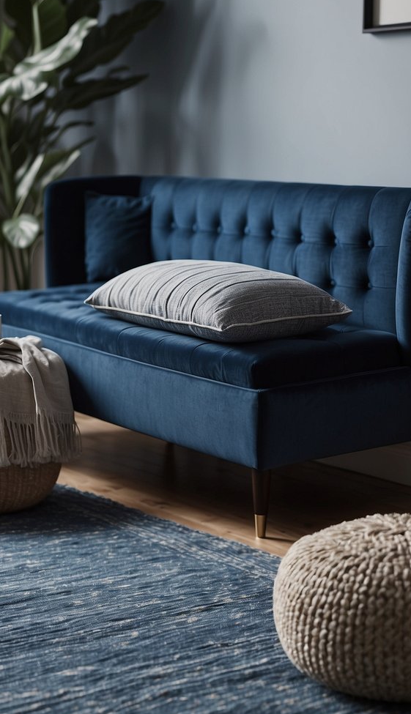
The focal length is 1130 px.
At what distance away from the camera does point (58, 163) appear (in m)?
4.68

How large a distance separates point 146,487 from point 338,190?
109 centimetres

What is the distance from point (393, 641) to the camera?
1.91 m

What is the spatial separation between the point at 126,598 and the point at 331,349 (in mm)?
910

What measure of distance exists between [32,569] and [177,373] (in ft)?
2.34

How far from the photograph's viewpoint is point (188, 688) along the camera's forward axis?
2.07m

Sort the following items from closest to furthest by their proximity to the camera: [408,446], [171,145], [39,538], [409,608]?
[409,608]
[39,538]
[408,446]
[171,145]

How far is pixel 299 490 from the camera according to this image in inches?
135

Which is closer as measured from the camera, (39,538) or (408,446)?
(39,538)

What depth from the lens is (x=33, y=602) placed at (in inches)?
97.6

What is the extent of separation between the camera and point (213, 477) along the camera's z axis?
3.58 meters

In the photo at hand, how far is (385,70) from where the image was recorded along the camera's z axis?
356cm

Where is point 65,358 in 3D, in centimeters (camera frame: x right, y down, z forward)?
(-44, 0, 358)

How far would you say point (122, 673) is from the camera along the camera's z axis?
6.97ft

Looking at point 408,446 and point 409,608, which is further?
point 408,446

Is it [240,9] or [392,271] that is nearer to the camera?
[392,271]

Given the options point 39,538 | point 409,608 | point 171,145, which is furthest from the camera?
point 171,145

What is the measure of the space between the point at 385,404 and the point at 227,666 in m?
1.16

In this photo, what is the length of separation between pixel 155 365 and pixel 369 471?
878 mm

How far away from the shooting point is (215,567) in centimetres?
270

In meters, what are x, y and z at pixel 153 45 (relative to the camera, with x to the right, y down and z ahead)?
(-0.21, -1.28, 4.61)

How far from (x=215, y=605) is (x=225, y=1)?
8.37ft

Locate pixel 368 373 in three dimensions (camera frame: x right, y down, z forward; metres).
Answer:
(0.44, 0.04, 3.09)
